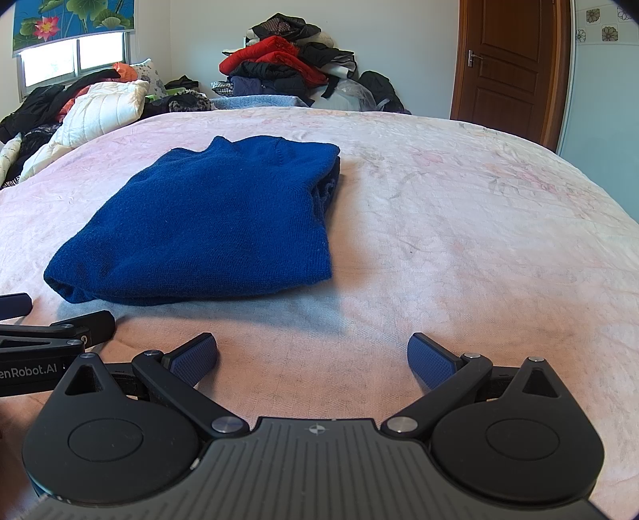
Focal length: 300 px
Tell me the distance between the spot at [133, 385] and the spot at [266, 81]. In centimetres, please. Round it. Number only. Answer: 182
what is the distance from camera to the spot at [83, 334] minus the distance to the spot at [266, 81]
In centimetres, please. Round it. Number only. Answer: -137
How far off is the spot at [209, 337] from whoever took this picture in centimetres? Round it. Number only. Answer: 13
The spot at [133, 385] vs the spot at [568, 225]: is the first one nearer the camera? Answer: yes
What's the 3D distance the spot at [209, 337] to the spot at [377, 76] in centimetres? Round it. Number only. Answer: 225
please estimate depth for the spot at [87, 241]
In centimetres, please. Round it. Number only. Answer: 17
